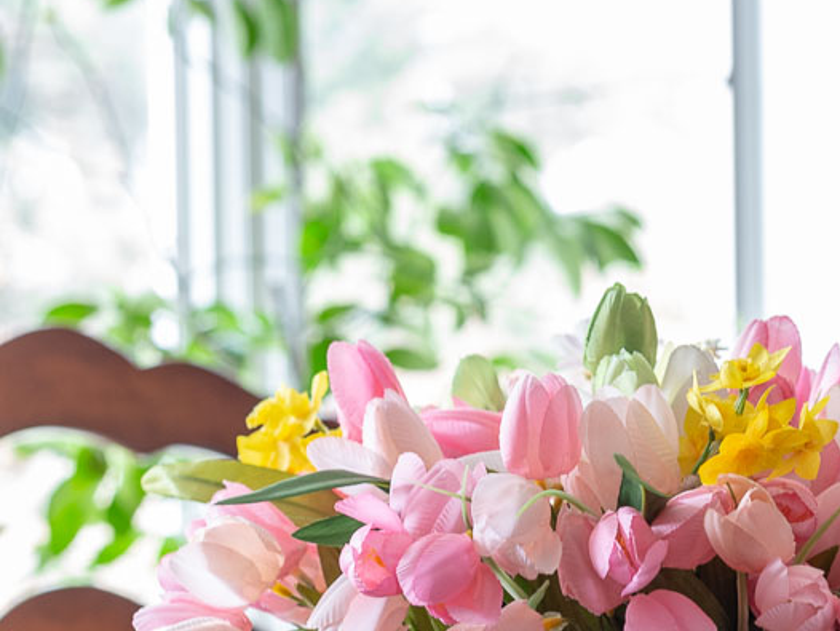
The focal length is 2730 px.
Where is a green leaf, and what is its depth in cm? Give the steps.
Location: (237, 472)
Endpoints: (149, 472), (371, 480)
Apparent span = √((371 - 149)² + (480 - 472)²) = 222 px
Physical span ≈ 11.8 cm
Depth = focal length · physical span / apparent span = 2730 · 11.8 / 222 = 145.1 cm
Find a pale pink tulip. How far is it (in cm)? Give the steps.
Location: (377, 440)
Endpoints: (310, 460), (427, 427)
Apparent span = √((427 - 310)² + (460 - 427)²) = 122 px
Physical span ≈ 6.0 cm
Depth = focal length · physical span / apparent span = 2730 · 6.0 / 122 = 134.3 cm
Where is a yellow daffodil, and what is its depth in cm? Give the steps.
Location: (772, 443)
Endpoints: (698, 470), (834, 424)
Apparent span = √((834 - 698)² + (470 - 424)²) = 144 px
Physical span ≈ 6.8 cm
Depth = focal length · physical span / apparent span = 2730 · 6.8 / 144 = 128.9 cm
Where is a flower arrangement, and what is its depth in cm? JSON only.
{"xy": [634, 542], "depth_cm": 127.9}
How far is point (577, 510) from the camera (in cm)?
131.5
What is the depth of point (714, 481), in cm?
130.0
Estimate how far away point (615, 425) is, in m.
1.305
